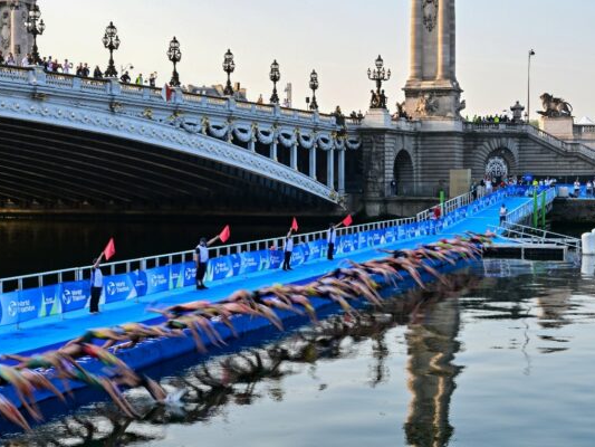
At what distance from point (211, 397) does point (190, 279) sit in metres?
14.4

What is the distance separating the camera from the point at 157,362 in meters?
29.1

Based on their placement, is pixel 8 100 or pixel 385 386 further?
pixel 8 100

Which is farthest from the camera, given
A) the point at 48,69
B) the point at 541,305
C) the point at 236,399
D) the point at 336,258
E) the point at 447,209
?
the point at 447,209

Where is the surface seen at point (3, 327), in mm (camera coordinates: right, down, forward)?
(-7044, 2505, 29158)

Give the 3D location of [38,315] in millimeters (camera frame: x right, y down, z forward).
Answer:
(-6534, 2324, 30650)

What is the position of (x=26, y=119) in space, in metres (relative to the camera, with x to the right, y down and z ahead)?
(-12.29, -4.73, 55.04)

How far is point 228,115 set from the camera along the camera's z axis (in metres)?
73.3

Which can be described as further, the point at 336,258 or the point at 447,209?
the point at 447,209

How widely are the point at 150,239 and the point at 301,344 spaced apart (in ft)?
142

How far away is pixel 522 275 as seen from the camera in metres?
52.5

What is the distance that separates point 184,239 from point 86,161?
7.71 m

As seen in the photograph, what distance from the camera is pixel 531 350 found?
31613 mm

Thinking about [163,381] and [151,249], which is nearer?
[163,381]

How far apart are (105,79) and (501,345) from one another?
1395 inches

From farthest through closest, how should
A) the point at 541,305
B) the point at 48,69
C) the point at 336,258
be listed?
the point at 48,69, the point at 336,258, the point at 541,305

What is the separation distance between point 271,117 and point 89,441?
57487mm

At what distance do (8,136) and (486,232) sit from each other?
25802 millimetres

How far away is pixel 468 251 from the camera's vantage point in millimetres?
58069

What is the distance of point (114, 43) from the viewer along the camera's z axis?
70.4 m

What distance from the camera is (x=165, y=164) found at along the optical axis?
74006 mm

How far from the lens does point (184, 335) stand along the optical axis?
3050 cm

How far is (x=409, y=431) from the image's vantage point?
22.6 meters
